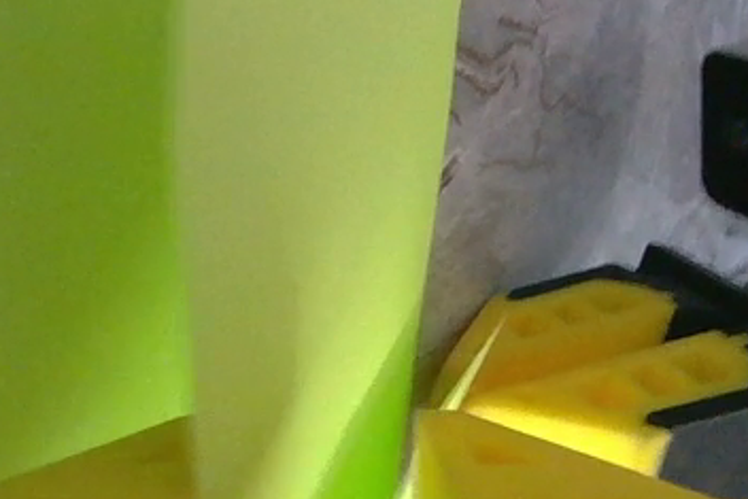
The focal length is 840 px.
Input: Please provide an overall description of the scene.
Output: A large, smooth, bright green sheet-like item fills the left side of the view, with paler and darker areas across its surface. Yellow and black gripper parts appear along the bottom and at the lower right. Behind them is a grey, mottled surface with brownish lines, and a dark object is partly visible at the right edge.
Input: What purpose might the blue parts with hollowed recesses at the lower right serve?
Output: Those parts are yellow rather than blue, and they appear to belong to the gripper.
Input: Tell me how to nudge the arm so it's aiming right at the paper at (175, 102).
Output: 0.6 inches left, then 1.5 inches up
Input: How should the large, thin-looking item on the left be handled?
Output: It should be held with light, even pressure near an edge so that it does not crease or tear.
